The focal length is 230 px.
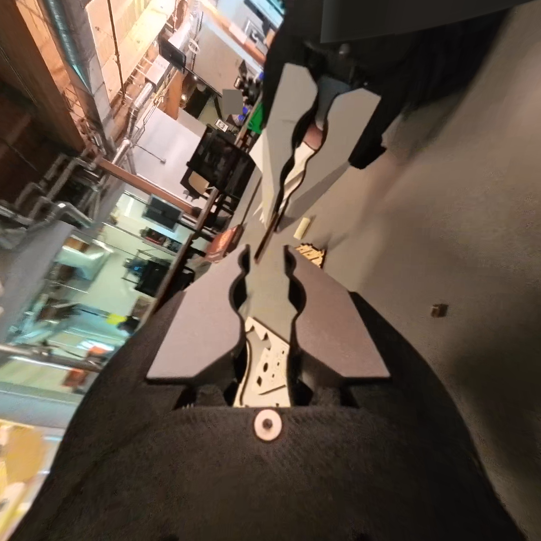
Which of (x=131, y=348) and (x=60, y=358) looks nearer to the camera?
(x=131, y=348)

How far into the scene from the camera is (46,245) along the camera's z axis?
12.864ft

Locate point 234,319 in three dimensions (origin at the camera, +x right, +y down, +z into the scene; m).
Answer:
(-0.013, 0.018, 0.081)

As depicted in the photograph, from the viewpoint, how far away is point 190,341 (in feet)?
0.241

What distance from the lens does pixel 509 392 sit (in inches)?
3.41

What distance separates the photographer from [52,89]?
2850 millimetres

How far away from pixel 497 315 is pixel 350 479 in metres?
0.103

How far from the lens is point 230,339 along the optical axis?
74mm

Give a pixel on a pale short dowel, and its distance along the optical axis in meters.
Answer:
(303, 226), 0.280 meters

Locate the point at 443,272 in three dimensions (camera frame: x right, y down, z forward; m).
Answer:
(0.096, 0.001, 0.125)

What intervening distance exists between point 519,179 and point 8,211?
472.4cm

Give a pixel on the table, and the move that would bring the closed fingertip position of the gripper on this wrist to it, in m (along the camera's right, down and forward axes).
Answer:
(410,234), offset (0.094, -0.009, 0.002)

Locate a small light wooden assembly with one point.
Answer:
[312, 253]

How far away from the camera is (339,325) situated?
0.262 ft

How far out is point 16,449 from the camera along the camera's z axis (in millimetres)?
331

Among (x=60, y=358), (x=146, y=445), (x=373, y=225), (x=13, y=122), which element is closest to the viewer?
(x=146, y=445)

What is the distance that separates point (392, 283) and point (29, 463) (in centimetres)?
54.1

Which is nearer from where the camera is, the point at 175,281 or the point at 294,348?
the point at 294,348

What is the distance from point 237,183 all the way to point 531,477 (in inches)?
93.18

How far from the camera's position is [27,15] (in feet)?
8.749

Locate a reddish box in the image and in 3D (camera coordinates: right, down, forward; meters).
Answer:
(225,243), at (-0.114, -0.070, 0.578)
